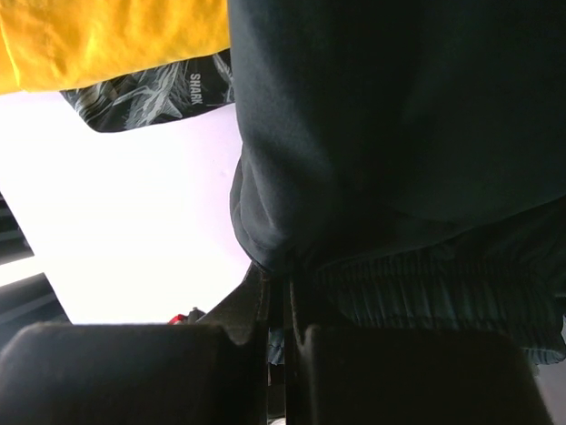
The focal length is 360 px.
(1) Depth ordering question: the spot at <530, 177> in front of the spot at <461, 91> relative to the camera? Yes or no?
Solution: no
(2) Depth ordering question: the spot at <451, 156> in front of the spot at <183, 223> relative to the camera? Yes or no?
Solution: yes
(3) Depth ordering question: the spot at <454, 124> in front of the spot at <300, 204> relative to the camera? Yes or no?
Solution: no
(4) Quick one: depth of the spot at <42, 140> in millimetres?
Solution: 817
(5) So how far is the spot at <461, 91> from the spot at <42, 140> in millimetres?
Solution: 932
